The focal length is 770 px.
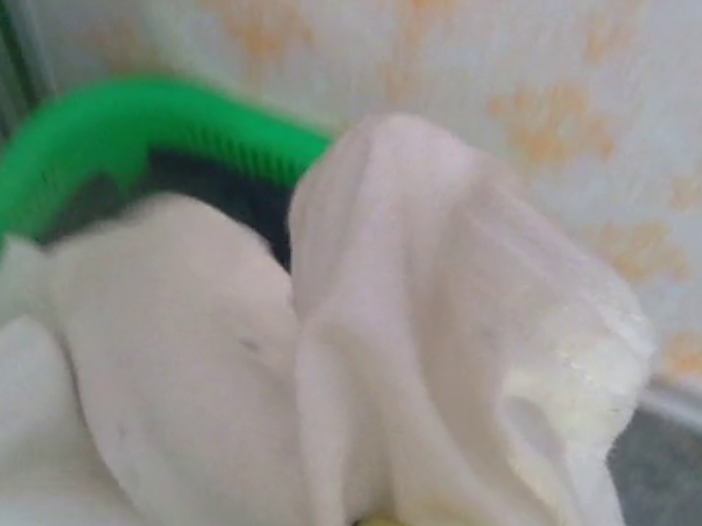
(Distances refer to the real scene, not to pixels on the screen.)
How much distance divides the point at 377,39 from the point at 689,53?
5.06 inches

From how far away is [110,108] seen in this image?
402 mm

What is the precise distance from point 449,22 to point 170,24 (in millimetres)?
148

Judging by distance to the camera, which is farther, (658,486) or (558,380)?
(658,486)

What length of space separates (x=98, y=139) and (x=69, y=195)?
34 millimetres

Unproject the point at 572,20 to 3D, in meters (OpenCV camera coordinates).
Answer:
(0.085, -0.093, 0.298)

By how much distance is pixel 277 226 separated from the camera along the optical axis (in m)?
0.40

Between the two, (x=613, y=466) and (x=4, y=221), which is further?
(x=613, y=466)

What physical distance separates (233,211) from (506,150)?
0.14 meters

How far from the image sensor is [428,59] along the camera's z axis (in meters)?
0.34

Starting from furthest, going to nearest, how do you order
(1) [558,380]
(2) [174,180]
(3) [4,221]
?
(2) [174,180]
(3) [4,221]
(1) [558,380]

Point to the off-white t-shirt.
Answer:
[443, 322]

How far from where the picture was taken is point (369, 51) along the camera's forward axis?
13.83 inches

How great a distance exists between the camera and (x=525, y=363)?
9.9cm

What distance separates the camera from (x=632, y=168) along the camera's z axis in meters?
0.35

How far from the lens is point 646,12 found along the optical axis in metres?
0.28

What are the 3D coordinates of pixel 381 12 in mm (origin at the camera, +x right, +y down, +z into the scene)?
(13, -107, 330)

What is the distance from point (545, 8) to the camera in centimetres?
29.9
